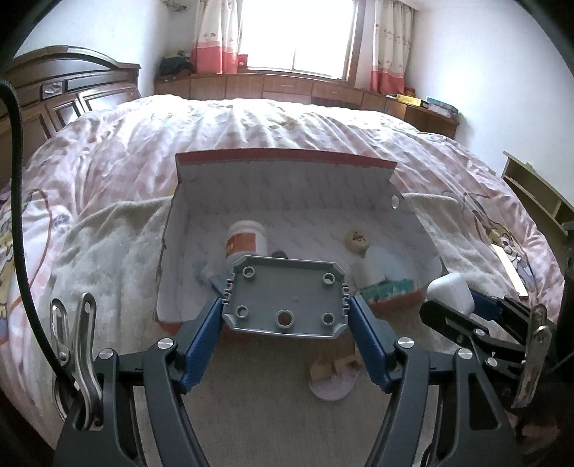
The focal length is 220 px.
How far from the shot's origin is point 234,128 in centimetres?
43.2

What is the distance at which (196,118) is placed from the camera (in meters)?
0.52

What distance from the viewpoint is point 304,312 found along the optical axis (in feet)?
0.37

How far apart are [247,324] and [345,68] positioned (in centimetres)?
316.3

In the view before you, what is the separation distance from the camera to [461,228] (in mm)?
343

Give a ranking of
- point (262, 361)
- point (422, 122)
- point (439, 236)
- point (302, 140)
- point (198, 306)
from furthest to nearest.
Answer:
1. point (422, 122)
2. point (302, 140)
3. point (439, 236)
4. point (198, 306)
5. point (262, 361)

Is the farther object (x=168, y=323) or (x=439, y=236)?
(x=439, y=236)

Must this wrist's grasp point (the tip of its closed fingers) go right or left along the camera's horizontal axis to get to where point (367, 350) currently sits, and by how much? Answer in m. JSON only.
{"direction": "right", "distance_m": 0.035}

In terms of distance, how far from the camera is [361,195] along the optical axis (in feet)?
0.99

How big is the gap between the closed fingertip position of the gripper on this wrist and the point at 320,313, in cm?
2.5

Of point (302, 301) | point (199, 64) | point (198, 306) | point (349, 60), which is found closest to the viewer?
point (302, 301)

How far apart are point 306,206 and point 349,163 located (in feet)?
0.27

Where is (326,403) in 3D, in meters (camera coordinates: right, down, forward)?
(0.033, 0.137, 0.148)

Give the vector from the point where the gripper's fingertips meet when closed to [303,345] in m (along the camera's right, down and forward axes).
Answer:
(0.014, 0.058, 0.052)

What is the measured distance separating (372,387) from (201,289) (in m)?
0.19

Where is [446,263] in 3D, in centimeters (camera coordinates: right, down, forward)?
(24.3, 3.3, 27.4)

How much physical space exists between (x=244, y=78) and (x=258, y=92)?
0.22m

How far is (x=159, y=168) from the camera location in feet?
1.14

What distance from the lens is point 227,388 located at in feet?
0.48

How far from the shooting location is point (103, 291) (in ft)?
0.56

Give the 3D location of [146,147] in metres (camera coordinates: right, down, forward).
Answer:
(-0.299, -0.198, 0.367)

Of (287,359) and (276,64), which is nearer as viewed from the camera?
(287,359)

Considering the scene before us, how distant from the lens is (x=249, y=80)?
1.79 meters

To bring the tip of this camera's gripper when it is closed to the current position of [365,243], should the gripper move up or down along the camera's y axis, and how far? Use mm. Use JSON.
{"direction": "up", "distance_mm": 33}

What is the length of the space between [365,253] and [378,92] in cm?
294.9

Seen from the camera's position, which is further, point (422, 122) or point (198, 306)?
point (422, 122)

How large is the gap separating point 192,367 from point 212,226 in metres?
0.21
